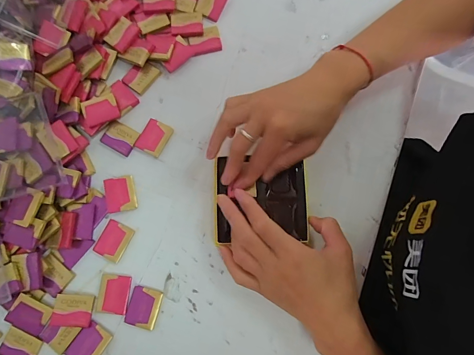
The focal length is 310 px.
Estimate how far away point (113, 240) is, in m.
0.345
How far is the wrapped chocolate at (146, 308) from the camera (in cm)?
33.2
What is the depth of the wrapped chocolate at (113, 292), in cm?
33.5
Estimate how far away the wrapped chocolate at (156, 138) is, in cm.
37.0
